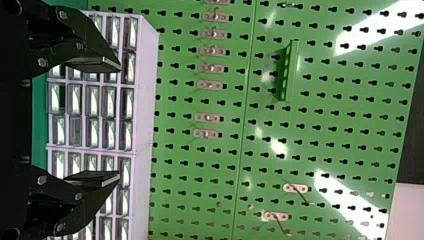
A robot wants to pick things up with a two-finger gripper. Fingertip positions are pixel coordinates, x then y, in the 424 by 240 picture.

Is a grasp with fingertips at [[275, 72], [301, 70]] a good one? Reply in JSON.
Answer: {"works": true}

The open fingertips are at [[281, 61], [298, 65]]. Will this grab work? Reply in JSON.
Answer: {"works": true}

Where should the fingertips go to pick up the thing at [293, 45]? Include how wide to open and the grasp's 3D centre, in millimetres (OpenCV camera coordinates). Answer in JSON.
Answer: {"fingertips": [[278, 72], [297, 74]], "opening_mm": 57, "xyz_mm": [225, -146, 646]}

